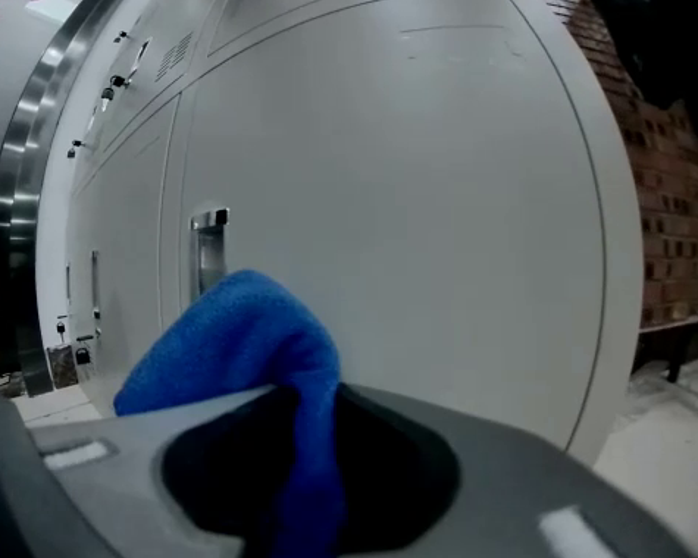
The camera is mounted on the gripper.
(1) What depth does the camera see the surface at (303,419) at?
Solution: 0.093 m
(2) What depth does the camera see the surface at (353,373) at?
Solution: 0.111 m
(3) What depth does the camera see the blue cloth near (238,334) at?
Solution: 0.091 m
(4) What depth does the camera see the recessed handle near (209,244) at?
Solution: 0.134 m
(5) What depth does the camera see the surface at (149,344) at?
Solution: 0.163 m
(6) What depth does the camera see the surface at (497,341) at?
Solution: 0.093 m
